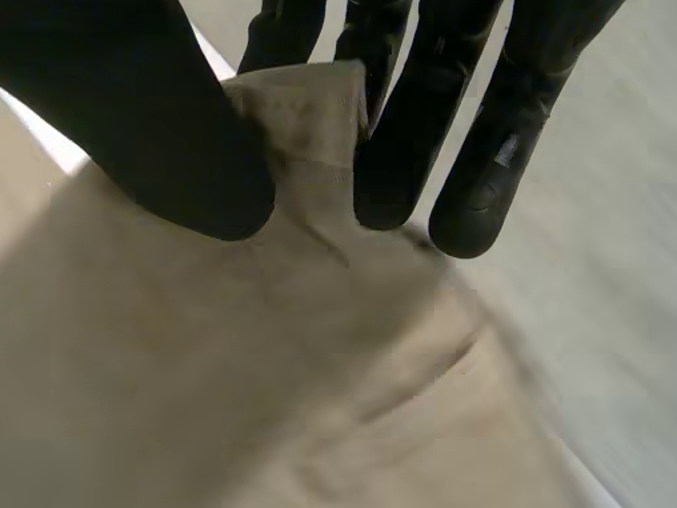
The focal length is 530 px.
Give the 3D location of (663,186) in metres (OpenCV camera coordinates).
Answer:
(0.326, -0.069, 0.546)

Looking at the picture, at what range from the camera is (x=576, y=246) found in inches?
23.14

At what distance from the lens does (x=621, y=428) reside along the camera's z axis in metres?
0.601

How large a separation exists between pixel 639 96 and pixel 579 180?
0.320 feet

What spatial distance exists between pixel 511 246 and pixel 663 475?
0.957 feet

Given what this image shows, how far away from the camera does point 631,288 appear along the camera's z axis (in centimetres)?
57.4

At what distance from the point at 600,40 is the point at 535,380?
37.7 cm

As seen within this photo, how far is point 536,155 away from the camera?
0.587m

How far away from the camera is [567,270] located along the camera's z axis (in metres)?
0.595

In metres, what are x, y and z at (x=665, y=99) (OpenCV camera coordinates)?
(0.322, -0.153, 0.533)

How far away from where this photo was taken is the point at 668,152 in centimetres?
53.9

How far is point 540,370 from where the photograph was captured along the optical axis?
0.625m

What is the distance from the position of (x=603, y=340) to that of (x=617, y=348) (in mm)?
16

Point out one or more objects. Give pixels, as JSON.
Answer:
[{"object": "shorts", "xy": [215, 394]}, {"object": "tan cloth", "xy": [307, 114]}]

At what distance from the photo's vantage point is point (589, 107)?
0.560 meters
